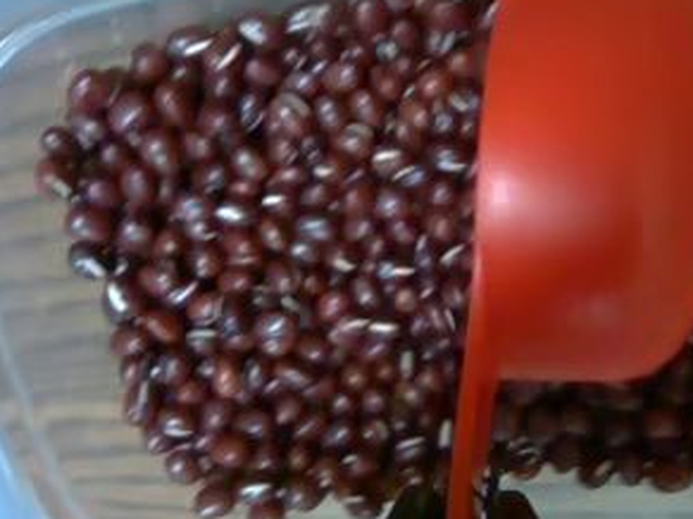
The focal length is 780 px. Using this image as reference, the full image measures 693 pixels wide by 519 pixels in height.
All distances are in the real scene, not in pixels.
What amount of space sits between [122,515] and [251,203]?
0.120 metres

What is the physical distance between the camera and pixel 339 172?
0.135m

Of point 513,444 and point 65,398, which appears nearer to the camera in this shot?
point 513,444

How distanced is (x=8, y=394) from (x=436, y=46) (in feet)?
0.509

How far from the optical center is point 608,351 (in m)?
0.101

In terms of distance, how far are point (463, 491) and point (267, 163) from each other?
3.01 inches

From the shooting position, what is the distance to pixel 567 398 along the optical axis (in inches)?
5.15

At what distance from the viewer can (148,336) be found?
152 mm

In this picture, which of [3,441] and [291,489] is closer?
[291,489]

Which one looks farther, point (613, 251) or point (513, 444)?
point (513, 444)

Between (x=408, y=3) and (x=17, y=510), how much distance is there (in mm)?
180

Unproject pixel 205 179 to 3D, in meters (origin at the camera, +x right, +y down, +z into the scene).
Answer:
(-0.024, -0.014, 0.146)

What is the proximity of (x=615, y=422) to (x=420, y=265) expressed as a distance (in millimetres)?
43

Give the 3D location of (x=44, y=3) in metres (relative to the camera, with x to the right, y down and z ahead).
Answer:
(-0.065, -0.056, 0.182)

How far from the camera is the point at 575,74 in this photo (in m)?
0.096

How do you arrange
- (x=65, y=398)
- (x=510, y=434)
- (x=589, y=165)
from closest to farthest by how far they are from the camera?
(x=589, y=165) < (x=510, y=434) < (x=65, y=398)

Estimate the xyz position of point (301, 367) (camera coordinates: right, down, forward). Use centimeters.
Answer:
(-0.8, 2.0, 14.4)

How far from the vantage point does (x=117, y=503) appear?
0.223 metres

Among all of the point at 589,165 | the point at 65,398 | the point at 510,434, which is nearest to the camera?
the point at 589,165

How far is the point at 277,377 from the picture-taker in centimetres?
14.6

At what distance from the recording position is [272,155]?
0.459ft

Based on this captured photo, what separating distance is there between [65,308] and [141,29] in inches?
2.87

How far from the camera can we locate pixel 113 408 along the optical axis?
0.212 metres
